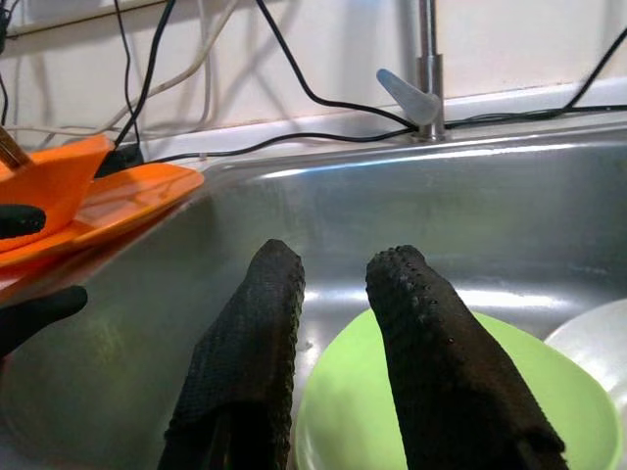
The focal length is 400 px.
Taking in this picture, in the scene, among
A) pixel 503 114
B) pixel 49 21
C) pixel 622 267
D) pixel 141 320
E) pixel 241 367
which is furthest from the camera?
pixel 49 21

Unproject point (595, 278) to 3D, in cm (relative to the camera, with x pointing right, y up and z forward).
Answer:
(27.8, -5.2, 38.7)

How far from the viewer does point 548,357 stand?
1.056 ft

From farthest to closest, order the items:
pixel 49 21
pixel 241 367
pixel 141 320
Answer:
pixel 49 21, pixel 141 320, pixel 241 367

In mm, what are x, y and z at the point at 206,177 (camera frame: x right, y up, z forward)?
(-124, 55, 442)

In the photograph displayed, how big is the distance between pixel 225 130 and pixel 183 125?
0.223ft

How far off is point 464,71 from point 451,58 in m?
0.023

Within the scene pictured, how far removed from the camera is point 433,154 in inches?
16.05

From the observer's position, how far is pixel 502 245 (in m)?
0.417

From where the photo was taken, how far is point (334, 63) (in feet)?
1.589

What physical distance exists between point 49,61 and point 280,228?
1.434 feet

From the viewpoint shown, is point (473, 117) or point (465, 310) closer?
point (465, 310)

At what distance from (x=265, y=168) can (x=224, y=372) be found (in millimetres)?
398

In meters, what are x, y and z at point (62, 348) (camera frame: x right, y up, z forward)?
(-0.149, -0.072, 0.227)

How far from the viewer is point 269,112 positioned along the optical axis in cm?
52.9

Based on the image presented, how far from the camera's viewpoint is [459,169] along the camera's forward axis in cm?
40.2

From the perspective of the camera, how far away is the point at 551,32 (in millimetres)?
424

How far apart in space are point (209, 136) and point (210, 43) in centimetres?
14.7

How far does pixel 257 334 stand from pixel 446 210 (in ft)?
1.265

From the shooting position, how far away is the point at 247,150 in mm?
533

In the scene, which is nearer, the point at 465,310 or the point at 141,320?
the point at 465,310

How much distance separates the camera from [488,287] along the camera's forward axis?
0.427 meters

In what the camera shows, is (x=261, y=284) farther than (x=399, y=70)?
No
